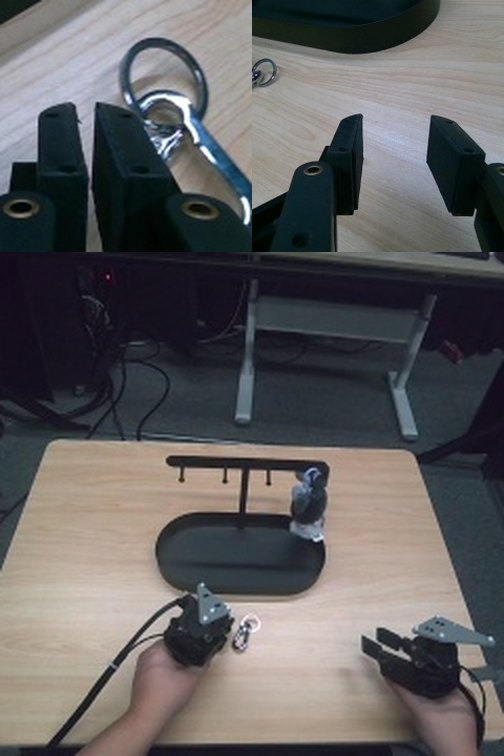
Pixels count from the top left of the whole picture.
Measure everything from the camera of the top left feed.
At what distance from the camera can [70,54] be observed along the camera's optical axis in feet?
0.46

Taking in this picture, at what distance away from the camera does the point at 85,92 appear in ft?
0.44

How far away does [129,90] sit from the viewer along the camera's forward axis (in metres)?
0.12

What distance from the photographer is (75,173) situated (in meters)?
0.07

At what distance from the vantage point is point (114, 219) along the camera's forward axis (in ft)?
0.26

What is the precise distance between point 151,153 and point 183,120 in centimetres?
4.6

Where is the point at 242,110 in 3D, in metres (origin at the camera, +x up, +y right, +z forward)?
(0.005, 0.034, 0.141)

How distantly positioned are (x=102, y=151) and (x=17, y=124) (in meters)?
0.05

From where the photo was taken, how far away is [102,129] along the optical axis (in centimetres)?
8.9

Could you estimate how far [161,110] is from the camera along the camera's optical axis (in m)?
0.13

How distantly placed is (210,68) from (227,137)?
0.02 m

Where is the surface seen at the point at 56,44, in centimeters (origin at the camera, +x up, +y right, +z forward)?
(2.7, -2.3, 14.1)

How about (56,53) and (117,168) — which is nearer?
(117,168)

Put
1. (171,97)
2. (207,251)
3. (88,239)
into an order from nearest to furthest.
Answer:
1. (207,251)
2. (88,239)
3. (171,97)

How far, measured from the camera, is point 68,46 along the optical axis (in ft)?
0.47

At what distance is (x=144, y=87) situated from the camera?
0.457 ft

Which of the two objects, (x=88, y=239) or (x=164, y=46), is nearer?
(x=88, y=239)

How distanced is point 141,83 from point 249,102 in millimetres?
33

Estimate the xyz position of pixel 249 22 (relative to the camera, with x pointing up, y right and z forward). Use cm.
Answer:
(3.6, 4.1, 15.9)

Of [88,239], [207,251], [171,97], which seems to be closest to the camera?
[207,251]

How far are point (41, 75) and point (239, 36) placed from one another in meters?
0.07

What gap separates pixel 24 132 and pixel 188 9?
0.07 m

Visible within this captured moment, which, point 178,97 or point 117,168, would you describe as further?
point 178,97
